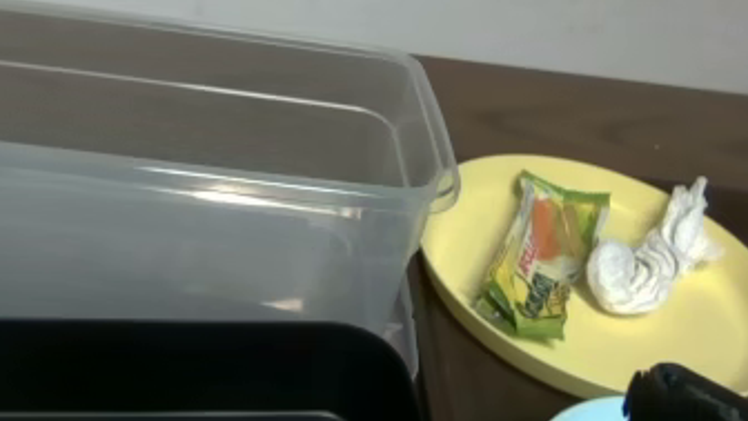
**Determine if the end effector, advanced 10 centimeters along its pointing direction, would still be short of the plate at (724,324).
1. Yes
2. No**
1.

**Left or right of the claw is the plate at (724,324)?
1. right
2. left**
1.

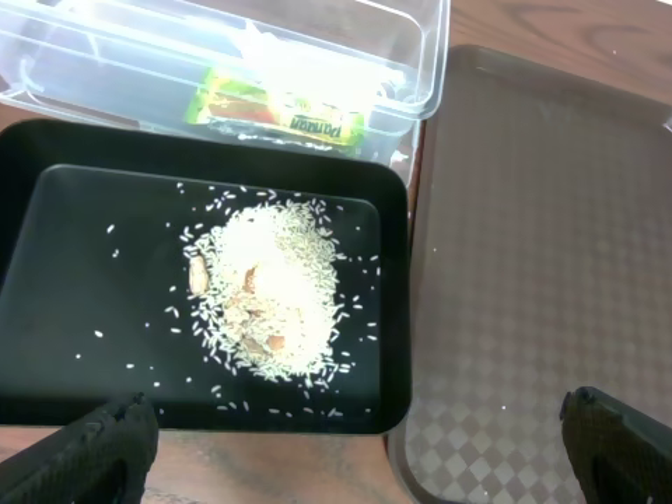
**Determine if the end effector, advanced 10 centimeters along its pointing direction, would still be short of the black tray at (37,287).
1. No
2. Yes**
2.

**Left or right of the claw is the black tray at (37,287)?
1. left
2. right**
1.

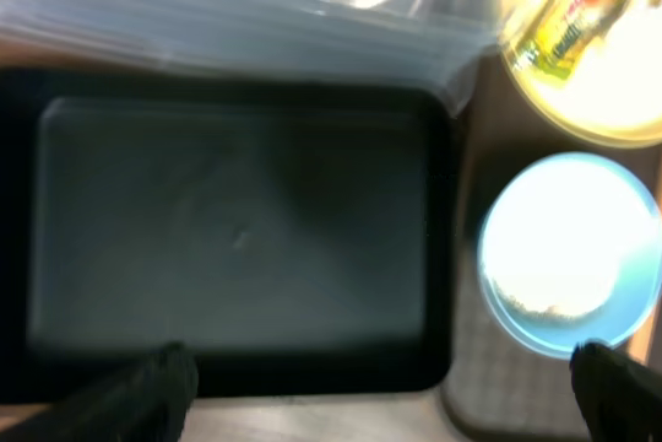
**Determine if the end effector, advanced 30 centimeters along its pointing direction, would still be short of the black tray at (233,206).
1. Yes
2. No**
2.

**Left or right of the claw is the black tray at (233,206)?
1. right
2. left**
2.

